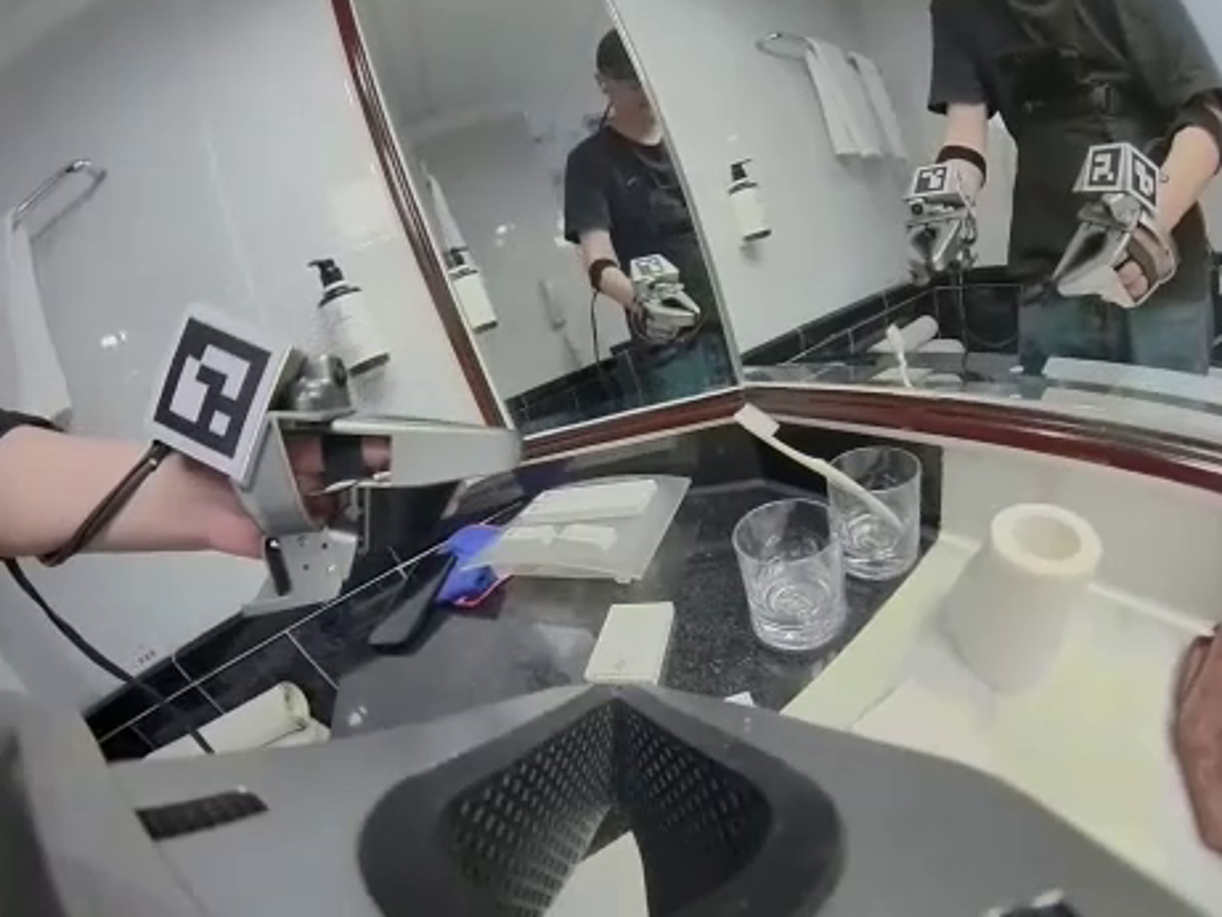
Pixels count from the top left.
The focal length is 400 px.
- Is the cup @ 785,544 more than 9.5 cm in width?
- Nope.
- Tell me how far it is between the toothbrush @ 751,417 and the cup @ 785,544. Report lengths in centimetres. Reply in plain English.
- From the toothbrush @ 751,417 to the cup @ 785,544 it is 10.5 cm.
